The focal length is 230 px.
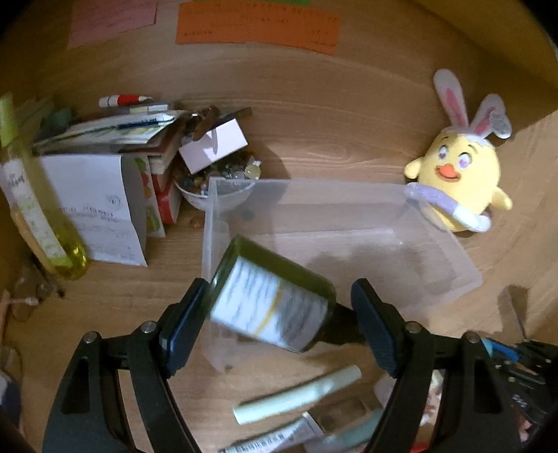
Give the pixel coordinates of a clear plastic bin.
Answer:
(333, 239)

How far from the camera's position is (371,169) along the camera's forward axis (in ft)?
1.217

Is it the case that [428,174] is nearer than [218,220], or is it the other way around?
[218,220]

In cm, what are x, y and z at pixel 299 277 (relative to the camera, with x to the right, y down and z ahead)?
(0.9, 2.2, 9.6)

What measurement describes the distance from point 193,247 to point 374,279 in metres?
0.212

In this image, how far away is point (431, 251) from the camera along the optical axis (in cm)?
23.2

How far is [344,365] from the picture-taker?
0.167 m

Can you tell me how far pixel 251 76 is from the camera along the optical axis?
0.786ft

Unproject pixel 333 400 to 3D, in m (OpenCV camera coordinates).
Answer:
(0.045, 0.146, 0.143)

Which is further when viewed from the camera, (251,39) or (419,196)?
(419,196)

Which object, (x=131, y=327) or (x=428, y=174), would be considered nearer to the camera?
(x=131, y=327)

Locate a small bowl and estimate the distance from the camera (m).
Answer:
(197, 198), 0.237 m

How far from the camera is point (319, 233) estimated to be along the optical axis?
0.284m

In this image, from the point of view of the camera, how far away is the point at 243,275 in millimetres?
91

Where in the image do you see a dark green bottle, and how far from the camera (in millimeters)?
(270, 303), 89 millimeters

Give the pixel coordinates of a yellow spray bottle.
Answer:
(33, 206)

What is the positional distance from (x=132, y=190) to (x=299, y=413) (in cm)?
23.7

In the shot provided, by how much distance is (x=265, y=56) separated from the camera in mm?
222

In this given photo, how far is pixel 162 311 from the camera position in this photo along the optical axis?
0.601 ft

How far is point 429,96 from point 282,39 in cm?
26.3

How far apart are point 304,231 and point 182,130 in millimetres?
195
